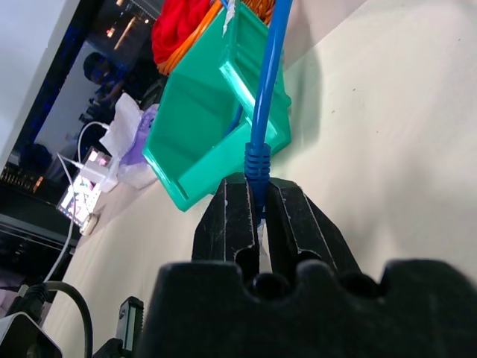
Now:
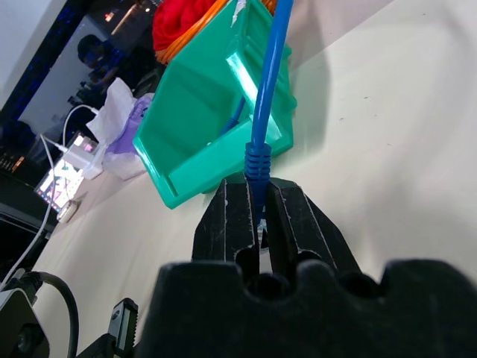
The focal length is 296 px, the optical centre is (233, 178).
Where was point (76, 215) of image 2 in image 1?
[97, 228]
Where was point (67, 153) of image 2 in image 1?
[83, 169]
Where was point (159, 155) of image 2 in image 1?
[167, 162]
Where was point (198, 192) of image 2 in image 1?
[206, 193]
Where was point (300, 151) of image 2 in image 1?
[298, 146]
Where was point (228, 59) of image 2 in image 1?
[221, 68]
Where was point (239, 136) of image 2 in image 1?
[240, 137]
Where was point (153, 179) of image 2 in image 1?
[164, 185]
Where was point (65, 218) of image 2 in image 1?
[87, 231]
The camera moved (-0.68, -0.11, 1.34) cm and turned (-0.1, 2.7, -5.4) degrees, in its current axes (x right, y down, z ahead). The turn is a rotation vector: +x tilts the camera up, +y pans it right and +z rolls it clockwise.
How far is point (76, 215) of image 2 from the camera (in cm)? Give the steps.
In image 1: (97, 228)
Lens distortion: small
Corrected for the turn = (97, 228) rotated by (0.1, -2.7, 5.4) degrees = (76, 215)
Shift in x = 76 - 76 = 0 px, too small to triangulate
Estimated depth: about 56.7 cm
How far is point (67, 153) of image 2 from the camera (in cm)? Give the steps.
In image 1: (83, 169)
Lens distortion: small
Corrected for the turn = (83, 169) rotated by (0.1, -2.7, 5.4) degrees = (67, 153)
Shift in x = 67 - 67 = 0 px, too small to triangulate
Estimated depth: about 61.9 cm
